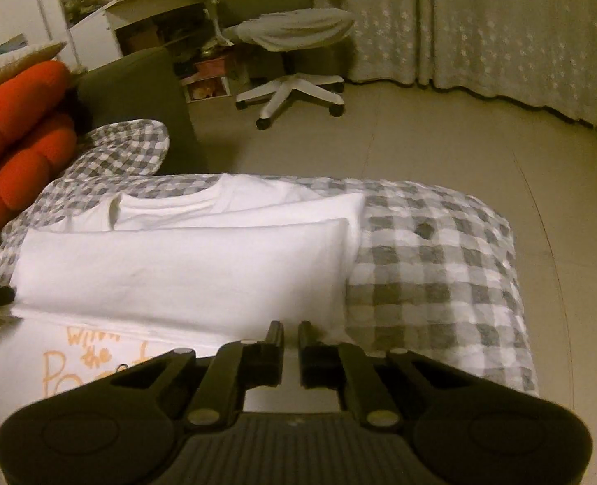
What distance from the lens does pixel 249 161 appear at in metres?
1.086

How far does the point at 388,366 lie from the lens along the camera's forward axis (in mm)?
82

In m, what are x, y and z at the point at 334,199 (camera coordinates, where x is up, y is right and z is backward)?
(0.031, 0.026, -0.220)

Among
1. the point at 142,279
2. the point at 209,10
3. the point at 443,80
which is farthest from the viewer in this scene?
the point at 443,80

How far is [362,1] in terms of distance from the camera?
1.159 meters

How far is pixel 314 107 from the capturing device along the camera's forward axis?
1342mm

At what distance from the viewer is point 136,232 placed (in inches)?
9.48

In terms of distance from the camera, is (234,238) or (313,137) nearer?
(234,238)

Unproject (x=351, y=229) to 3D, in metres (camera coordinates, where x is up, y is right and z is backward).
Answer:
(0.009, 0.037, -0.211)

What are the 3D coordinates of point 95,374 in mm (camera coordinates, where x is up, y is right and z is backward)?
(-93, -145, -167)

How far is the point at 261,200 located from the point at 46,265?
0.242m

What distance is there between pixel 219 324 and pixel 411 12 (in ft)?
5.333

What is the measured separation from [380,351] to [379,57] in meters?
1.639

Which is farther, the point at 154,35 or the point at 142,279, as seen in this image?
the point at 154,35

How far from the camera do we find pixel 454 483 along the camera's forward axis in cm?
3.4

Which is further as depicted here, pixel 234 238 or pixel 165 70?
pixel 165 70

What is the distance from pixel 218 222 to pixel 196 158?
0.550 metres

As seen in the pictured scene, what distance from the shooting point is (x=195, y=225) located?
244 millimetres

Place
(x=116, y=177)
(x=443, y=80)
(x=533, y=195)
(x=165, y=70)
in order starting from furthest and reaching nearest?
(x=443, y=80) → (x=533, y=195) → (x=165, y=70) → (x=116, y=177)

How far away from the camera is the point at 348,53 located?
1383mm

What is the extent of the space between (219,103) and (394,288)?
165.9 cm

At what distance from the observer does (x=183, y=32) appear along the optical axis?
1354 mm

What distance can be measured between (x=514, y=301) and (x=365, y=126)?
1.117 metres
